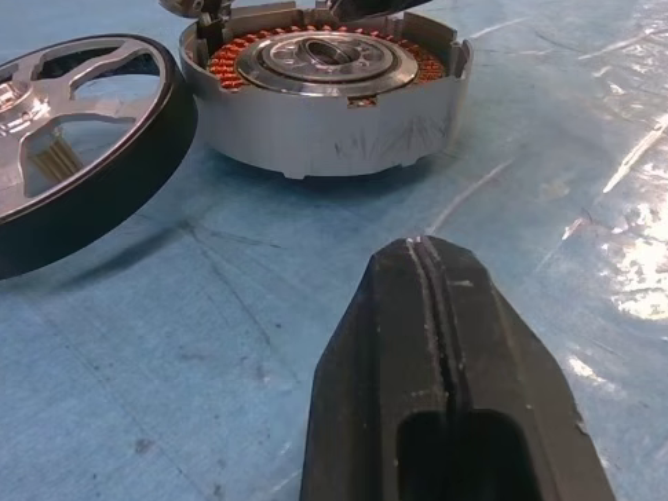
the spot at (x=86, y=443) distance from viewpoint (cm): 10.1
closest between the spot at (x=548, y=69) and the spot at (x=254, y=152): spot at (x=254, y=152)
the spot at (x=411, y=259) distance from lens (cm): 8.6
direct distance the spot at (x=572, y=399)–the spot at (x=254, y=152) (cm): 11.6
distance the spot at (x=306, y=97) to the spot at (x=548, y=69) (cm): 16.8
depth reading for the spot at (x=145, y=65) (cm): 15.3
